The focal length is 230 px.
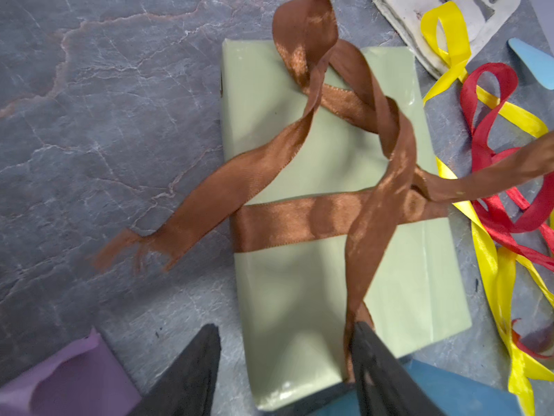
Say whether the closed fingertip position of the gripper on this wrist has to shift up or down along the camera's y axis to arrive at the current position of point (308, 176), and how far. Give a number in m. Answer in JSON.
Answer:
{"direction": "up", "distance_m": 0.064}

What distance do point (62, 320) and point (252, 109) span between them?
155 millimetres

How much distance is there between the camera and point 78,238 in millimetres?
144

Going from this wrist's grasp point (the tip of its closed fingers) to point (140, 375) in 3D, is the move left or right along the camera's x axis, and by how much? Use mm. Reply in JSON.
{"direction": "left", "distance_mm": 83}

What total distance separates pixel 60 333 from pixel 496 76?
0.481m

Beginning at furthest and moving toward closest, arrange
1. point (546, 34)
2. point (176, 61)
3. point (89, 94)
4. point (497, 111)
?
point (546, 34) → point (497, 111) → point (176, 61) → point (89, 94)

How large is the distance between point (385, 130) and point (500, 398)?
0.160 m

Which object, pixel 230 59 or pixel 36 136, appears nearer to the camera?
pixel 230 59

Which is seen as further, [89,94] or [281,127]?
[89,94]

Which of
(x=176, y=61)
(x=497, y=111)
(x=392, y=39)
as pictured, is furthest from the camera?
(x=497, y=111)

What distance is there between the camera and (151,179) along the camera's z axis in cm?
16.1

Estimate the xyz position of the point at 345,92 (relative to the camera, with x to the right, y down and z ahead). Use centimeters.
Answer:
(3.8, -6.0, 12.8)

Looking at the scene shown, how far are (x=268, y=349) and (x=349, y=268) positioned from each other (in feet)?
0.156

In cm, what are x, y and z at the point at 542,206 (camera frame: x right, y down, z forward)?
(30.1, -0.2, 25.9)

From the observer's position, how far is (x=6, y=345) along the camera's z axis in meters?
0.127

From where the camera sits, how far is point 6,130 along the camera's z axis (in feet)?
0.466

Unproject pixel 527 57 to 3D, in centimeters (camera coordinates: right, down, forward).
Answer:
(33.3, -18.7, 30.2)

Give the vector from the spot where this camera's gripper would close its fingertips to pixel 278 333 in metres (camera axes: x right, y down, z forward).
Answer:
(-0.001, 0.002, 0.006)

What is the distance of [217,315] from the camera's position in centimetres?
15.9

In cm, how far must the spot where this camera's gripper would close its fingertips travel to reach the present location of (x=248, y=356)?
1.8

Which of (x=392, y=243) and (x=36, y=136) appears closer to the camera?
(x=392, y=243)

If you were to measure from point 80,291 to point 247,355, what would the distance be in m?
0.111

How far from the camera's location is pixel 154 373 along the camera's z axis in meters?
0.144

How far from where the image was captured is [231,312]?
0.530 feet

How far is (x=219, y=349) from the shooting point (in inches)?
3.85

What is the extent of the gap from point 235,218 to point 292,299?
4.3 cm

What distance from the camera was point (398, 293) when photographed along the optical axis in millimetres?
120
